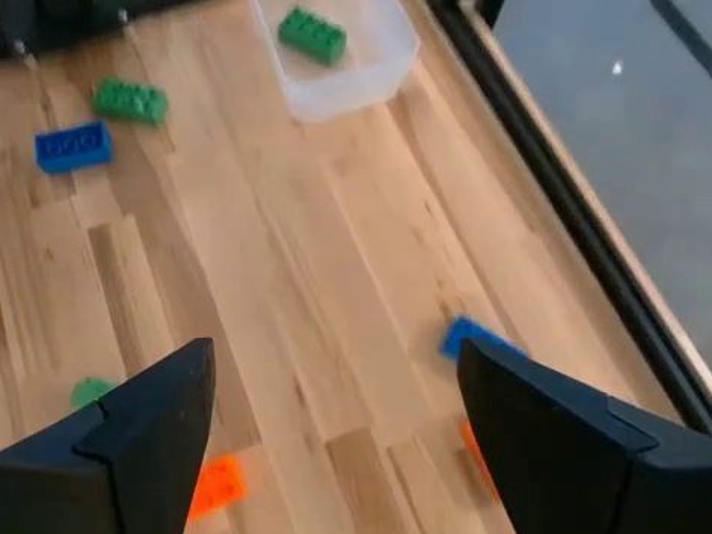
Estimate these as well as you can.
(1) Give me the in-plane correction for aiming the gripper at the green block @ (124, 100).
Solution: 7.0 inches to the left; 1.9 inches up.
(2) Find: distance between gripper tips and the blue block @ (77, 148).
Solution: ~17.0 inches.
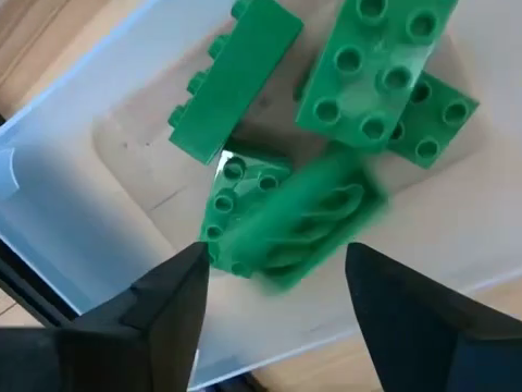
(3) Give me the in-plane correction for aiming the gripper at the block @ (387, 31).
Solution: 1.2 inches to the right; 2.6 inches up.
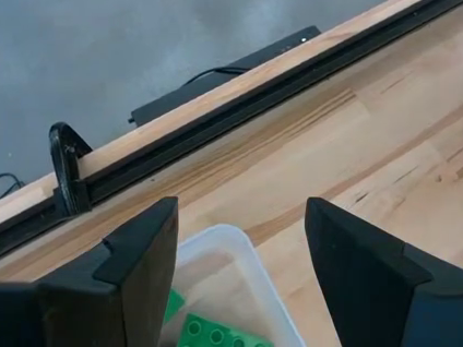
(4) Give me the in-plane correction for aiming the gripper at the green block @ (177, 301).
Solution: 1.4 inches to the left; 4.9 inches down.
